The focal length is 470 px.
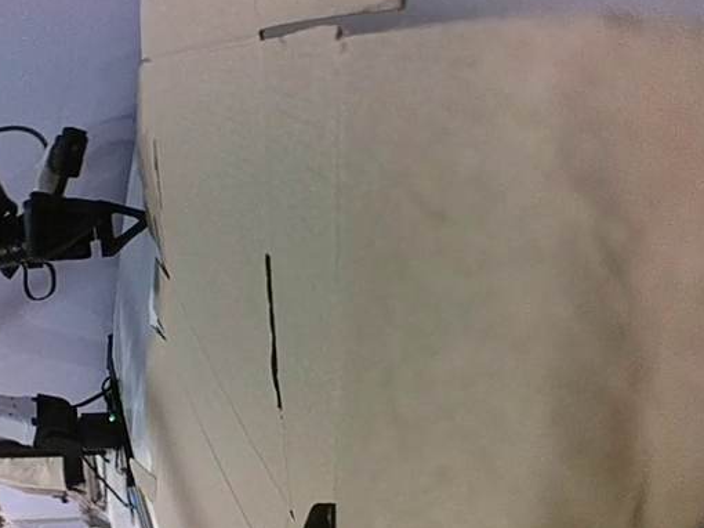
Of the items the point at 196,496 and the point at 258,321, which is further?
the point at 196,496

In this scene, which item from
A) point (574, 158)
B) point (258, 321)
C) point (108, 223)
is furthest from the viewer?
point (108, 223)

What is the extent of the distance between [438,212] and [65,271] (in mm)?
790

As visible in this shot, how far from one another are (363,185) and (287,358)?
8.4 cm

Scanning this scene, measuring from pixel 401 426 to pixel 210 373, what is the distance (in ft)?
0.587

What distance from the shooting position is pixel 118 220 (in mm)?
509

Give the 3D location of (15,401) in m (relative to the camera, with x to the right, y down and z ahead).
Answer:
(-0.511, 0.205, 0.571)

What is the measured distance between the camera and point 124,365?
0.617 meters

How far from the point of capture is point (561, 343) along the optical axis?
9.7 centimetres

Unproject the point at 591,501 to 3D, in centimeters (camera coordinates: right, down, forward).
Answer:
(5.3, 5.1, 8.5)

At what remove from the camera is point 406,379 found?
137 mm

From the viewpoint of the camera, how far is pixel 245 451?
236 mm

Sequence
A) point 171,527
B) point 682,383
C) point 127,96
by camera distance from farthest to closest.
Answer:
point 127,96 > point 171,527 > point 682,383

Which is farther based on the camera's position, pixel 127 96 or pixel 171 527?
pixel 127 96

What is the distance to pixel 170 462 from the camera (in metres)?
0.383

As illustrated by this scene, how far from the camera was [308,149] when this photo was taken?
19.0cm

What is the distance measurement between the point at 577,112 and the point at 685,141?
27 millimetres

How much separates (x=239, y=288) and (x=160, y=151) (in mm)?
249

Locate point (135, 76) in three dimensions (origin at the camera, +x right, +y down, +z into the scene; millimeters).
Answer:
(-345, -304, 667)

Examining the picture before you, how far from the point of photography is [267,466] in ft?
0.703

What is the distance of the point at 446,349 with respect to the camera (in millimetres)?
125

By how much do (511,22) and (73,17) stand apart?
2.402ft

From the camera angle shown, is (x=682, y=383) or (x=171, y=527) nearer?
(x=682, y=383)
